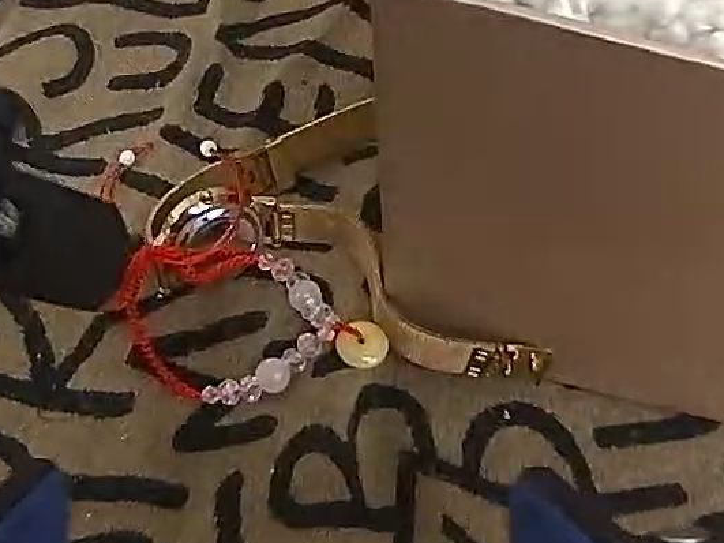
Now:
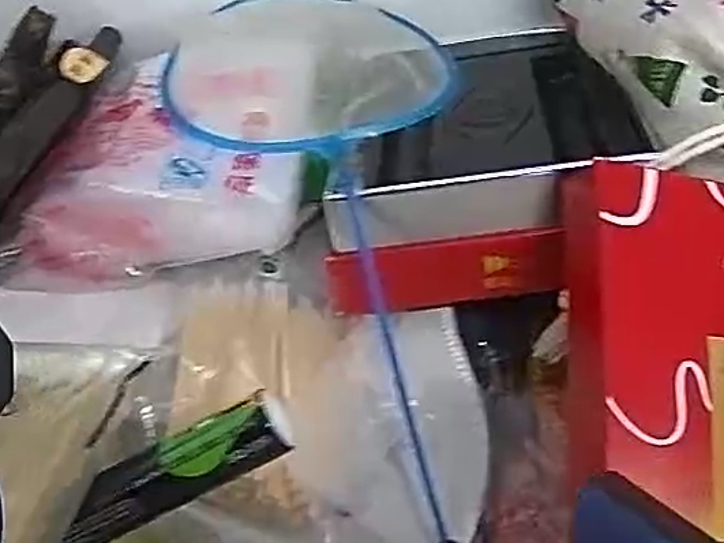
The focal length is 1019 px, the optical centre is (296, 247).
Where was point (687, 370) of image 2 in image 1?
out of view
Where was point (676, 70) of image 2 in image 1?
out of view
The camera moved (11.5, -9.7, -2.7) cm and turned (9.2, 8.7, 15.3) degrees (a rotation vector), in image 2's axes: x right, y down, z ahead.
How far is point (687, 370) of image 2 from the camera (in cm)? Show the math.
Match in image 1: out of view, so can't triangulate
Depth by eye ≈ 23.0 cm
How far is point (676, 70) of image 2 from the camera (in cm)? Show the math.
Match in image 1: out of view, so can't triangulate
Depth by eye ≈ 26.6 cm
